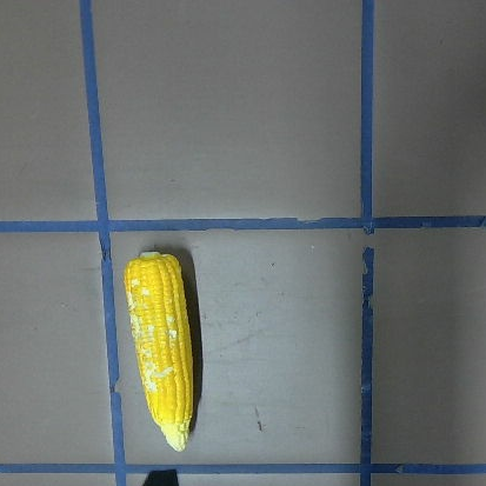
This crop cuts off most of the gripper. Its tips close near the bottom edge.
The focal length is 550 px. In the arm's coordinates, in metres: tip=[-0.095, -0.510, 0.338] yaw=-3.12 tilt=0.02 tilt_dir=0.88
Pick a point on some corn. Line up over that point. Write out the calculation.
Corn: at (155, 294)
Going straight down, the gripper lands at: (319, 299)
Offset right in the image ≈ -0.137 m
Offset up in the image ≈ 0.014 m
Image right, in the arm's axes = (cos(yaw), sin(yaw)) = (cos(-3.12), sin(-3.12)) = (-1.000, -0.022)
Image up, in the arm's axes = (-sin(yaw), cos(yaw)) = (0.022, -1.000)
Move = offset right * image right + offset up * image up = -0.137 * (-1.000, -0.022) + 0.014 * (0.022, -1.000) = (0.137, -0.011) m
Goal = tip + move = (-0.095, -0.510) + (0.137, -0.011) = (0.042, -0.521) m
Distance to move = sqrt(0.137^2 + (-0.011)^2) = 0.137 m
Lined up before the move (within 0.02 m)? 0.137 >= 0.02, so no
